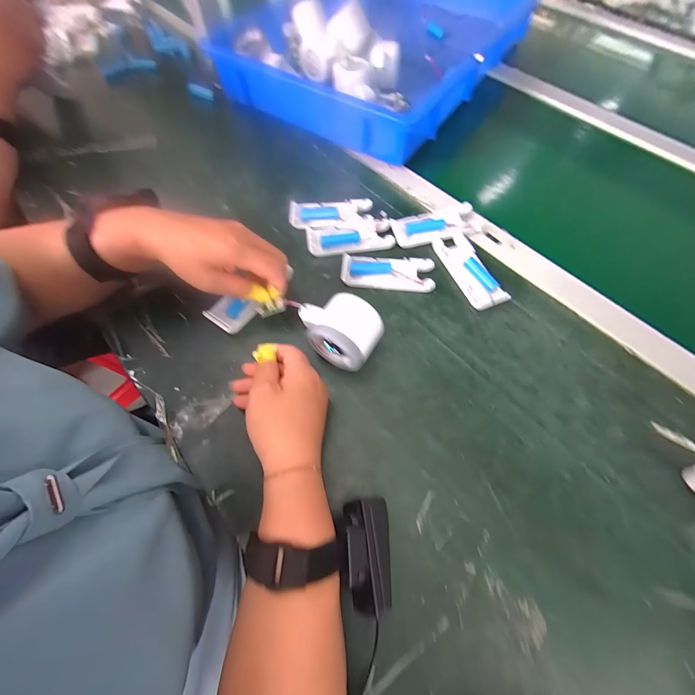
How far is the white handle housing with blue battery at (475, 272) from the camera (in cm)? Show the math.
Endpoints: (441, 238), (493, 306)
Physical span ≈ 10.2 cm
Apparent span = √((493 − 441)² + (306 − 238)²) = 86 px
Focal length ≈ 310 px
Depth = focal length × physical span / apparent span = 310 × 10.2 / 86 = 36.8 cm
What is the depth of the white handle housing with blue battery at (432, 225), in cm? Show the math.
Endpoints: (393, 234), (474, 215)
Physical span ≈ 10.5 cm
Apparent span = √((474 − 393)² + (234 − 215)²) = 83 px
Depth = focal length × physical span / apparent span = 310 × 10.5 / 83 = 39.2 cm
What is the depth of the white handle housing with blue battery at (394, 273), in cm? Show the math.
Endpoints: (340, 277), (435, 283)
Physical span ≈ 11.2 cm
Apparent span = √((435 − 340)² + (283 − 277)²) = 95 px
Depth = focal length × physical span / apparent span = 310 × 11.2 / 95 = 36.5 cm
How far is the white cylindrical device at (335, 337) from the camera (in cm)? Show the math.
Endpoints: (303, 323), (383, 323)
Physical span ≈ 8.1 cm
Apparent span = 383 − 303 = 80 px
Depth = focal length × physical span / apparent span = 310 × 8.1 / 80 = 31.4 cm
